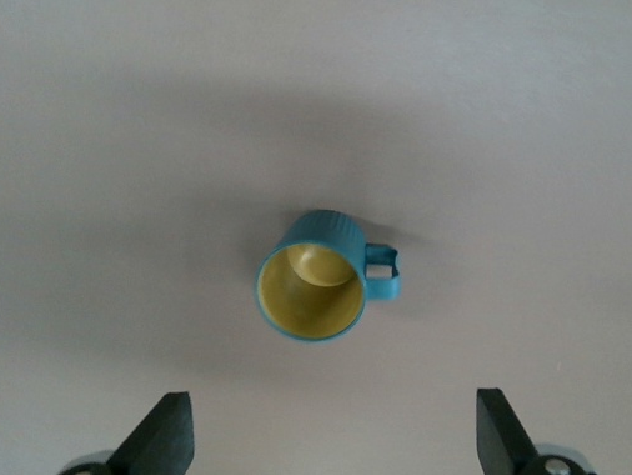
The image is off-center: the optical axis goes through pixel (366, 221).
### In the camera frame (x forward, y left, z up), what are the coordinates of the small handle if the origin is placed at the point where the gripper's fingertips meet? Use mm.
(206, -24, 8)

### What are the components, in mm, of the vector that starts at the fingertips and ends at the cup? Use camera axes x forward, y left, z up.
(283, 36, -1)

